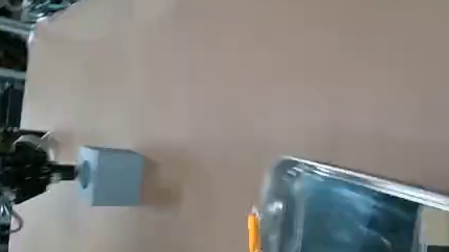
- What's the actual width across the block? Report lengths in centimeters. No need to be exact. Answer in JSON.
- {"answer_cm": 11}
